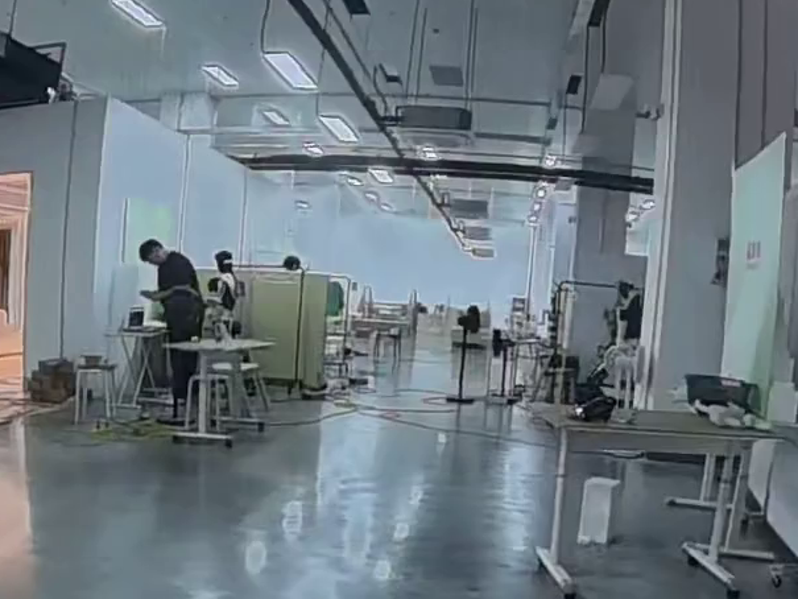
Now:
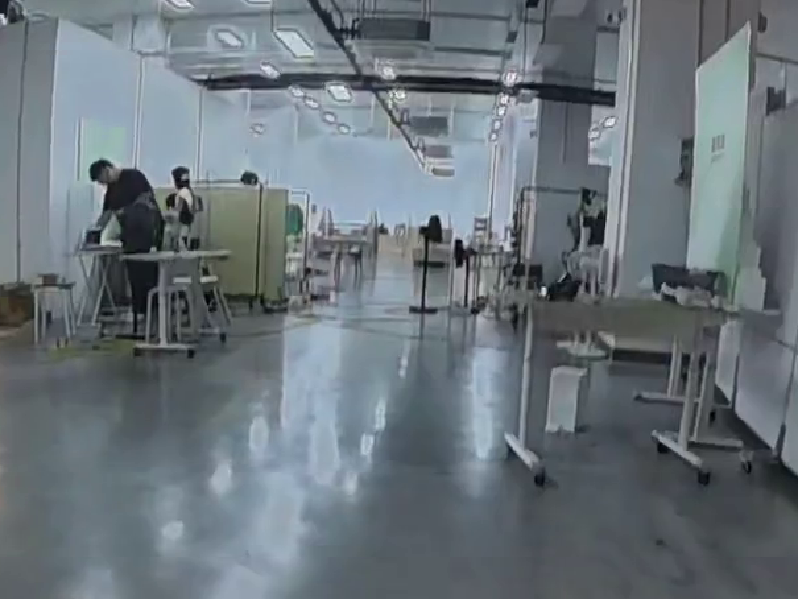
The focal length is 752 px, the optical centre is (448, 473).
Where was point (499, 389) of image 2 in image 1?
[532, 495]
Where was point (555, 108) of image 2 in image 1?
[594, 196]
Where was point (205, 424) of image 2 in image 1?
[240, 521]
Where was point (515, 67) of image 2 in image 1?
[554, 154]
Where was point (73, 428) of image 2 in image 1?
[110, 518]
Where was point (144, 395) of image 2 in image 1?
[181, 486]
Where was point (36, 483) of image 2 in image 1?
[73, 579]
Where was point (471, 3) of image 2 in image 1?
[512, 89]
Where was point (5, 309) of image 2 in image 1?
[47, 385]
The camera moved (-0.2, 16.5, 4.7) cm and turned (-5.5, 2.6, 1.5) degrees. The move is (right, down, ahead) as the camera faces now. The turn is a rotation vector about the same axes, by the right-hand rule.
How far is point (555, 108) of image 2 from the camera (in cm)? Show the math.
In image 1: (594, 196)
Lens distortion: too large to triangulate
Estimated depth ≈ 645.3 cm
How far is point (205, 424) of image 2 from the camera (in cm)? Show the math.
In image 1: (240, 521)
Lens distortion: too large to triangulate
Estimated depth ≈ 368.1 cm
